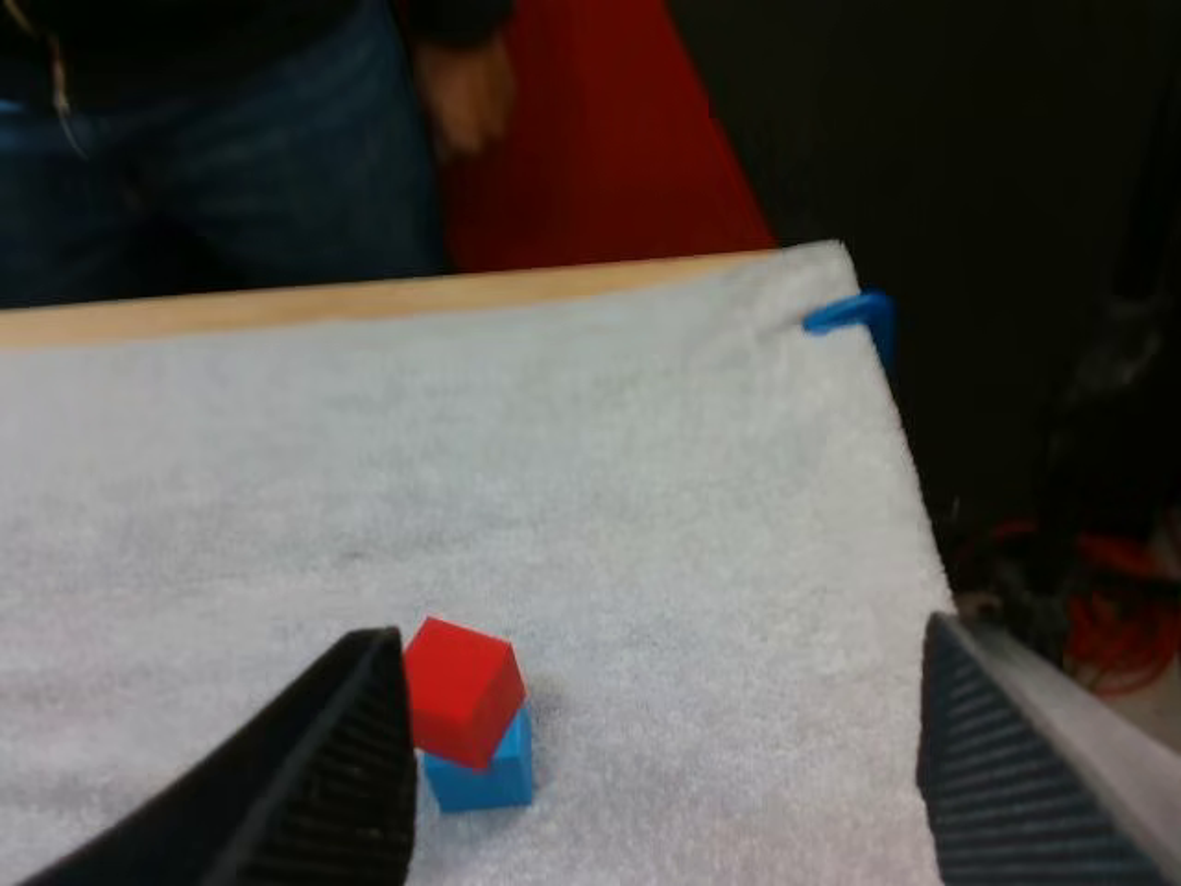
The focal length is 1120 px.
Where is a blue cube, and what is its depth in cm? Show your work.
Pixel: (462, 789)
Edges: (436, 794), (531, 753)
Size in pixels = √((531 − 436)² + (794 − 753)²) = 103 px
Physical size ≈ 4.4 cm
Distance from the camera = focal length × physical size ÷ size in pixels = 1120 × 4.4 ÷ 103 = 47.8 cm
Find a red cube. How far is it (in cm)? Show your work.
Pixel: (465, 683)
Edges: (438, 755), (478, 634)
Size in pixels = √((478 − 438)² + (755 − 634)²) = 127 px
Physical size ≈ 5.0 cm
Distance from the camera = focal length × physical size ÷ size in pixels = 1120 × 5.0 ÷ 127 = 44.1 cm
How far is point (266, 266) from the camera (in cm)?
82.4
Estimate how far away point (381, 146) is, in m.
0.791
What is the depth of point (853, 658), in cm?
51.9
